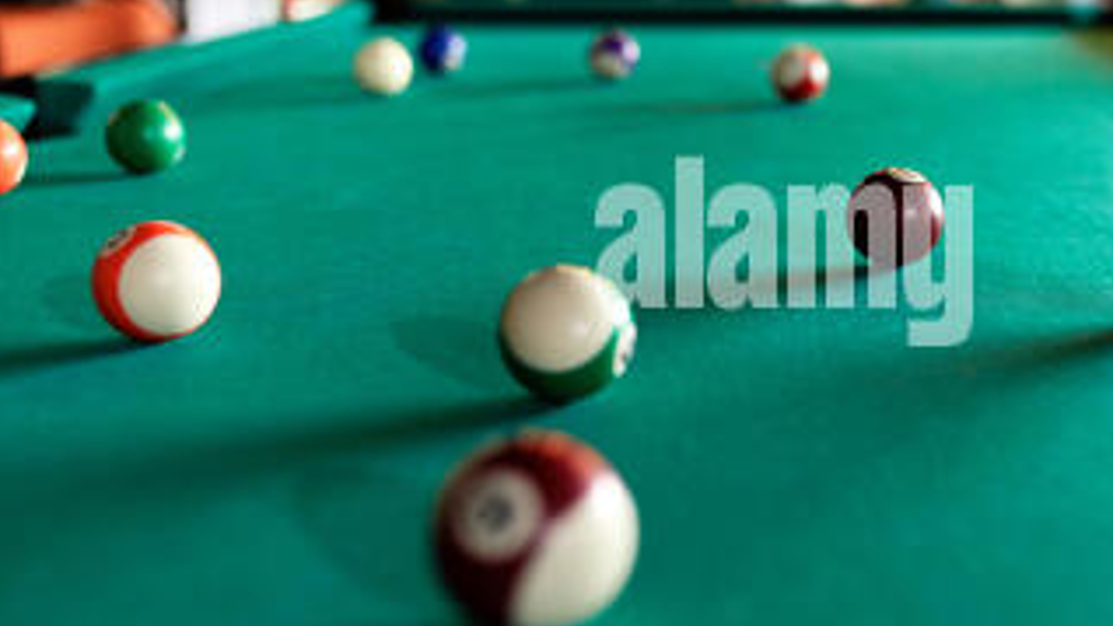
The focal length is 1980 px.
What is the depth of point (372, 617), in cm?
65.8
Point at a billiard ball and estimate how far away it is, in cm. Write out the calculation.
Location: (537, 533)
Endpoints: (442, 578), (628, 491)
Size in the image = sqrt((628 - 442)**2 + (578 - 491)**2) = 205 px
Actual size ~ 6.8 cm
Distance from the camera = focal length * actual size / size in the image = 1980 * 6.8 / 205 = 65.7 cm
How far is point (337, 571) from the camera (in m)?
0.67
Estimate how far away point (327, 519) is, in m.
0.69
